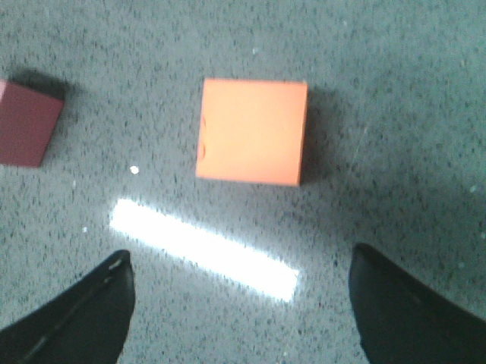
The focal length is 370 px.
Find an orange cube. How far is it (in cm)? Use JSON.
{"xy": [252, 119], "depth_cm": 21.7}
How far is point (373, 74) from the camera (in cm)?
26.6
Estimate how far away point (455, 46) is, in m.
0.258
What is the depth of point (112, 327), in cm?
9.8
